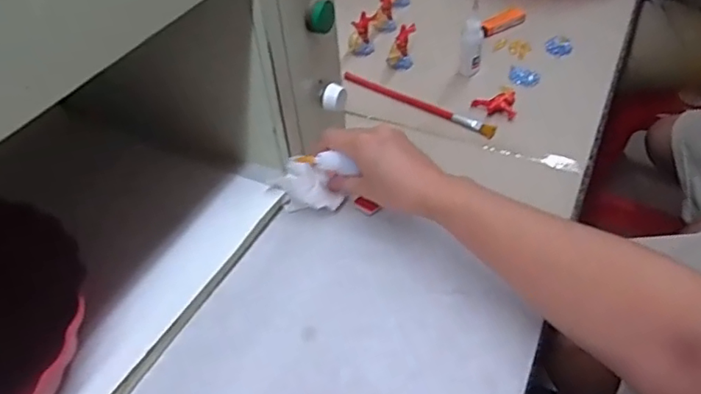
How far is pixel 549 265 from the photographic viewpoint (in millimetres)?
372

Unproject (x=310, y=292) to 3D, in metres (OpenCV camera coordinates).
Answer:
(-0.032, 0.076, 0.450)

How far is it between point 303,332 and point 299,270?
5.9 cm

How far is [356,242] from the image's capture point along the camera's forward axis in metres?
0.481

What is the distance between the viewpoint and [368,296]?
0.441 m

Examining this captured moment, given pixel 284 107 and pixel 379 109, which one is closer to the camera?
pixel 284 107

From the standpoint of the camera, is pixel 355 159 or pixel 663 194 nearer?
pixel 355 159

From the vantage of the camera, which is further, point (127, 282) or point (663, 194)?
point (663, 194)

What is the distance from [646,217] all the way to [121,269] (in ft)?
3.444

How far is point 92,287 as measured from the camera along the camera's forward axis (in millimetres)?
447

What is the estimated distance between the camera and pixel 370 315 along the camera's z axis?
0.429 m

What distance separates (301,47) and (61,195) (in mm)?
246

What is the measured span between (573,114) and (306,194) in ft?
1.000

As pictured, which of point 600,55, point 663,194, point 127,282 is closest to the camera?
point 127,282

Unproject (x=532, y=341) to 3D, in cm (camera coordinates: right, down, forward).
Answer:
(13.2, 10.5, 40.3)

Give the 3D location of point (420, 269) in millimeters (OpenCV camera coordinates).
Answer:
(57, 59, 457)

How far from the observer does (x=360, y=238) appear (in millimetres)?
485

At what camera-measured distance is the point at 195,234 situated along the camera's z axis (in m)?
0.492

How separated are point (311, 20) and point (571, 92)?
0.323 metres

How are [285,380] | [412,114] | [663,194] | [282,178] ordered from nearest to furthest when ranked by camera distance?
[285,380]
[282,178]
[412,114]
[663,194]

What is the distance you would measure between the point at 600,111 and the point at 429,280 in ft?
0.960

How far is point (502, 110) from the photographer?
606 mm

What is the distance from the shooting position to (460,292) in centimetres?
43.7
